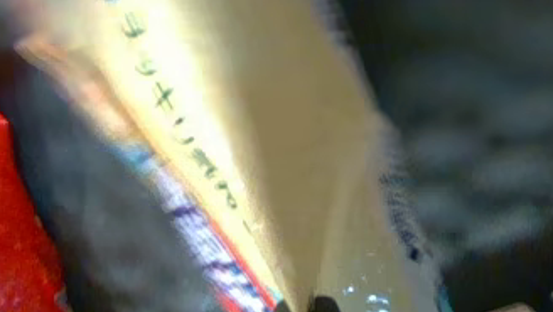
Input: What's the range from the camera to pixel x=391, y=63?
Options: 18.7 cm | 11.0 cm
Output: 18.7 cm
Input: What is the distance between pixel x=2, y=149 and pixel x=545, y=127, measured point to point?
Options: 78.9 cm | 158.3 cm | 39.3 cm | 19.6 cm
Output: 19.6 cm
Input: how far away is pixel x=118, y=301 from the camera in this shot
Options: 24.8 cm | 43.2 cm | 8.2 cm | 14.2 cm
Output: 24.8 cm
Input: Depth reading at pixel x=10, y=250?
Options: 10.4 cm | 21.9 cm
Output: 21.9 cm
